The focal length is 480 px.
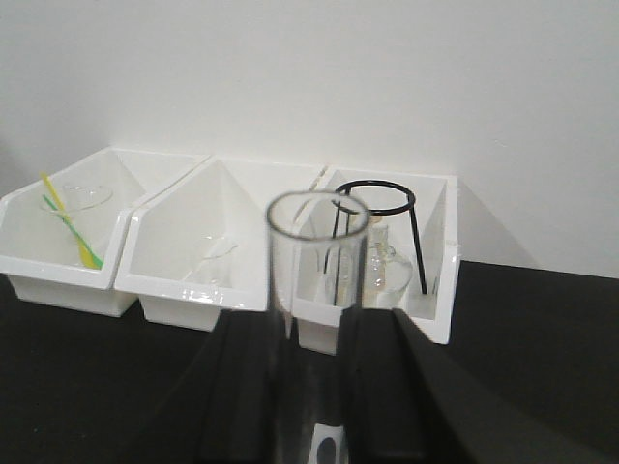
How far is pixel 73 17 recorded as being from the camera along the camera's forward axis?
600 millimetres

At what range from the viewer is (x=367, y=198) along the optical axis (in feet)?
1.69

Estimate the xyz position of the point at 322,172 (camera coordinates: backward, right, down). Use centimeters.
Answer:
(-58.7, 1.6, -5.6)

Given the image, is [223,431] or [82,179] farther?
[82,179]

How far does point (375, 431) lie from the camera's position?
0.253 ft

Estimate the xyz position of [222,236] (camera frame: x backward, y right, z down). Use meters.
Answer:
(-0.638, -0.116, 0.024)

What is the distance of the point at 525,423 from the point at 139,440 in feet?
0.18

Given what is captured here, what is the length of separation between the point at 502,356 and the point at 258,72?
1.327 ft

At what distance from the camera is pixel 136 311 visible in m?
0.51

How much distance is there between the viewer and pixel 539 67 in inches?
19.45

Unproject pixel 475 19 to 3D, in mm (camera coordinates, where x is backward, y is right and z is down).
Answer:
(-490, 168, -202)

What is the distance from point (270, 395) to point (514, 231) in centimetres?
55.0

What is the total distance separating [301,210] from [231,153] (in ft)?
1.75

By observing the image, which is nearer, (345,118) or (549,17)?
(549,17)

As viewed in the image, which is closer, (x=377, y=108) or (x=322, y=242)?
(x=322, y=242)

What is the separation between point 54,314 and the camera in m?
0.51

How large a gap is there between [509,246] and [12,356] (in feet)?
1.79

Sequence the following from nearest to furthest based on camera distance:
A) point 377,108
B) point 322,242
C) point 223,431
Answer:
point 223,431
point 322,242
point 377,108

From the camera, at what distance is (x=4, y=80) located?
664 millimetres

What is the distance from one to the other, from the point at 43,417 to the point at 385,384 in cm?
40.0

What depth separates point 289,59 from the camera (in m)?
0.55

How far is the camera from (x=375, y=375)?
0.09m

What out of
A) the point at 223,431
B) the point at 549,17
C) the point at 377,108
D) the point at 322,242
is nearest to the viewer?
the point at 223,431
